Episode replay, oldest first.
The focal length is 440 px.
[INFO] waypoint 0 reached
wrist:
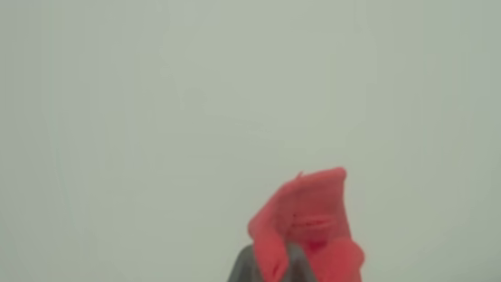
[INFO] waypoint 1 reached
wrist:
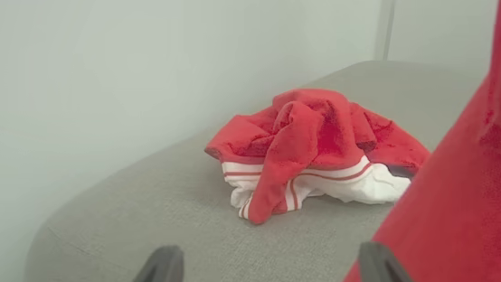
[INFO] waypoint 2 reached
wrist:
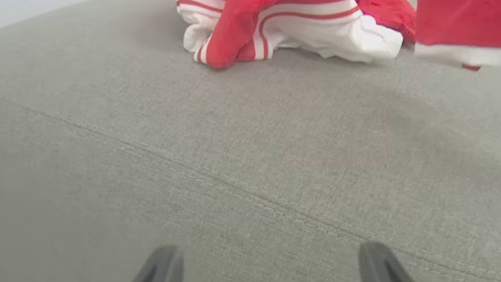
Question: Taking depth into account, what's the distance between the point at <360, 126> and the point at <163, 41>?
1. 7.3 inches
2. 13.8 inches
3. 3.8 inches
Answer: 1

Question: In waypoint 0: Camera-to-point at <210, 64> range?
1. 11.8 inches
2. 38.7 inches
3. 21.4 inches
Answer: 3

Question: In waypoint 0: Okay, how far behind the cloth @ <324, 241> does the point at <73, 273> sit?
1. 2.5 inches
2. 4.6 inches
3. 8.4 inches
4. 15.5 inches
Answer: 4

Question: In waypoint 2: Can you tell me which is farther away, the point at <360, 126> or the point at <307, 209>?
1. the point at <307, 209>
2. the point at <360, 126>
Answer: 2

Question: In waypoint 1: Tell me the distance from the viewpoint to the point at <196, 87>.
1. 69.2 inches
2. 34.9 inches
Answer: 2

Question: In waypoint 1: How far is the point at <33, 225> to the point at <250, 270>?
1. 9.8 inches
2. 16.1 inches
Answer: 2

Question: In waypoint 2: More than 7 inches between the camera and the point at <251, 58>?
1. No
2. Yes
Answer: 2

